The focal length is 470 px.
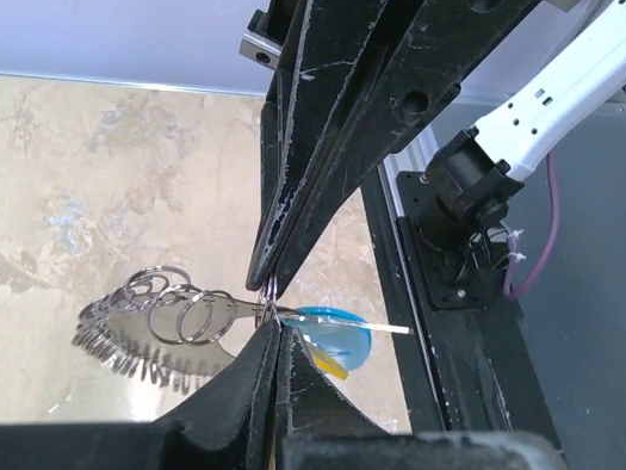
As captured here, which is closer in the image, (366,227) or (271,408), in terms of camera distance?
(271,408)

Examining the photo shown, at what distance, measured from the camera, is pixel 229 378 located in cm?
9.5

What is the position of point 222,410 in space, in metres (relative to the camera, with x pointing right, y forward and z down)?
(-0.016, 0.079, 0.031)

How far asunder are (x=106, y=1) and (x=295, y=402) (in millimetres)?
654

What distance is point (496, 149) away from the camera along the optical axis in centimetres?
44.2

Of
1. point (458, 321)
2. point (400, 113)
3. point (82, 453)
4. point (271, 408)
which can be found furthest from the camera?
point (458, 321)

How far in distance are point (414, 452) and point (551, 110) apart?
1.468 feet

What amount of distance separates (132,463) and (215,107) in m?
0.645

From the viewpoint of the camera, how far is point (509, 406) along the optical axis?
466mm

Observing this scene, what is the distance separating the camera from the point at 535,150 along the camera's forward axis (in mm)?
428

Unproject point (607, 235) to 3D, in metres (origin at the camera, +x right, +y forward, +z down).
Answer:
(0.407, 0.642, 0.001)

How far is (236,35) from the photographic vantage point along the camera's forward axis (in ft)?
2.123

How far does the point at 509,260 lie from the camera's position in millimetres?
570

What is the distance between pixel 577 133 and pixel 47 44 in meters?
0.806

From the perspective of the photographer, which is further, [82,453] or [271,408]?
[271,408]

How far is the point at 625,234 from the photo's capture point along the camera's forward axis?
25.65 inches

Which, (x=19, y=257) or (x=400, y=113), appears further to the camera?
(x=19, y=257)

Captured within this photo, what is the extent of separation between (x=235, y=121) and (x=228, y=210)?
0.152 m

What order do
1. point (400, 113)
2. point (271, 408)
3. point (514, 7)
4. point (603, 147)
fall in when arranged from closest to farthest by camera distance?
point (271, 408) → point (514, 7) → point (400, 113) → point (603, 147)

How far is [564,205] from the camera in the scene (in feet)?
2.162

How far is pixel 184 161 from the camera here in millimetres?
572

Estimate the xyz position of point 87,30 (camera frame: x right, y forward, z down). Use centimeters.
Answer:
(-29.7, 61.6, -26.9)

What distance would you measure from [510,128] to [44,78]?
1.884 feet
